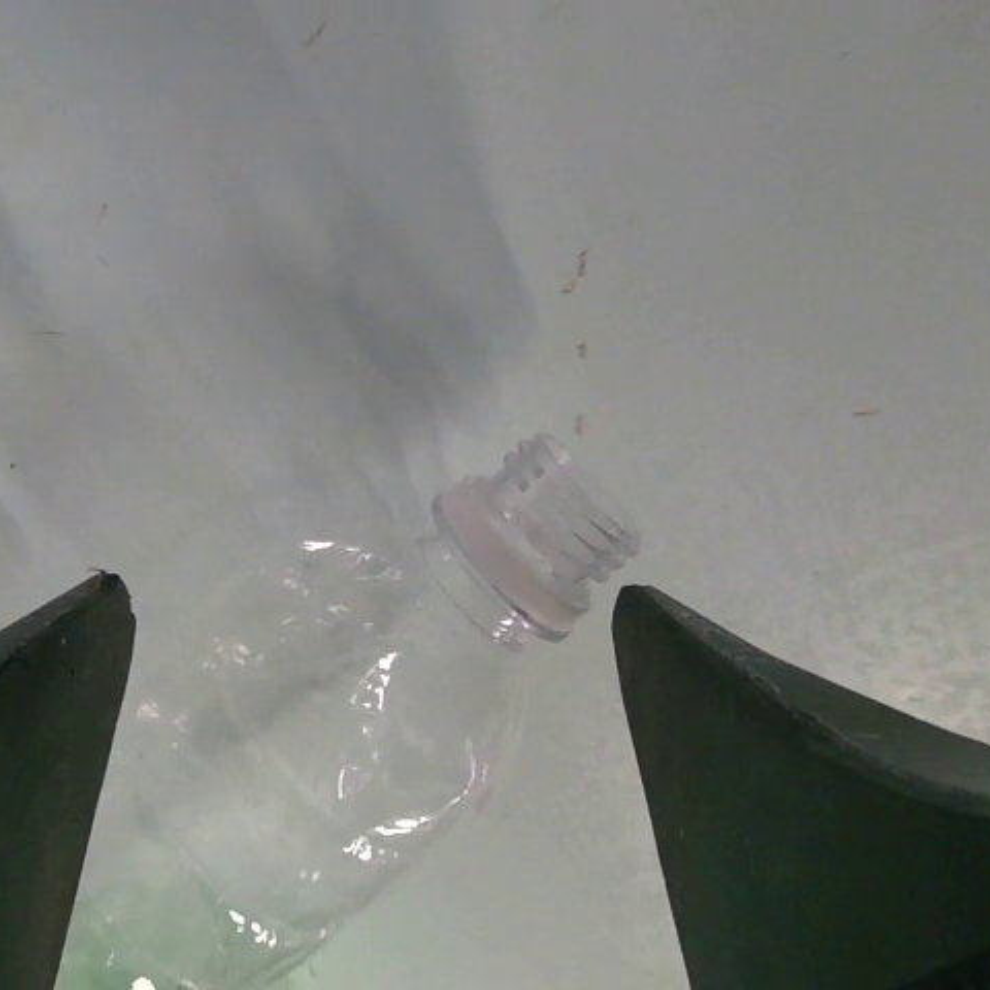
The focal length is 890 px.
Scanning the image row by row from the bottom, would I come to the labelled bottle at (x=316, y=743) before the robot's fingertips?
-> Yes
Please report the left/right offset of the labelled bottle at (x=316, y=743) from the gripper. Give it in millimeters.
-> Left by 13 millimeters
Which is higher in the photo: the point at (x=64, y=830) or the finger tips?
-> The finger tips
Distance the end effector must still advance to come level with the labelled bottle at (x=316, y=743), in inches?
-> 0.3 inches
